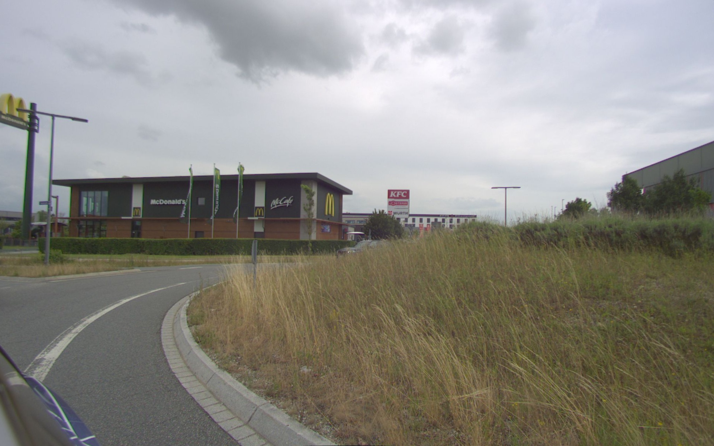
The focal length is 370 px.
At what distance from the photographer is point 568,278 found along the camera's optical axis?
17.0 ft

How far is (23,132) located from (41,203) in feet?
160

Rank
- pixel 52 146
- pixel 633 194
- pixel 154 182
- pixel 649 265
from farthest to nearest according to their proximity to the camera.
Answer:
pixel 154 182 > pixel 633 194 > pixel 52 146 > pixel 649 265

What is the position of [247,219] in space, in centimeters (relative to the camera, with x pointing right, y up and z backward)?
(-1323, 32, -4741)

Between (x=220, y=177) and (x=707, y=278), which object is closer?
(x=707, y=278)

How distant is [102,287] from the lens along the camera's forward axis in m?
11.8

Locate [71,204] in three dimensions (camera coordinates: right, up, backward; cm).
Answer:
(-4116, 250, -5464)

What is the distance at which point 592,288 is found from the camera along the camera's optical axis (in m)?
5.07

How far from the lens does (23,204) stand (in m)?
52.1

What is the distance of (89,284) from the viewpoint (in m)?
12.8

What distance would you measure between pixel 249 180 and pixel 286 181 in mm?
4697

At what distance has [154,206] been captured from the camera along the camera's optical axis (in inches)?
1995

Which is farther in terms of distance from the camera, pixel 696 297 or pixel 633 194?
pixel 633 194

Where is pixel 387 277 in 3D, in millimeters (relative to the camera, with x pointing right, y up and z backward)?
(736, -1121, -7607)

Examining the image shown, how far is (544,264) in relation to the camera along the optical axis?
6363 mm

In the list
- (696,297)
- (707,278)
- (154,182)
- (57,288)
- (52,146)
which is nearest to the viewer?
(696,297)

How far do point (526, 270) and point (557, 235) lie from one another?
7.84 feet

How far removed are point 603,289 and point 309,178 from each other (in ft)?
131

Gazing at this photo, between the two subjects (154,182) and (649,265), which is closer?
(649,265)

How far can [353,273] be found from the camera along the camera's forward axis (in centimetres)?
940

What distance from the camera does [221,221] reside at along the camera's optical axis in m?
48.2

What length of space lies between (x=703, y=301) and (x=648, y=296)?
51 centimetres

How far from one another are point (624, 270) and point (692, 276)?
95cm
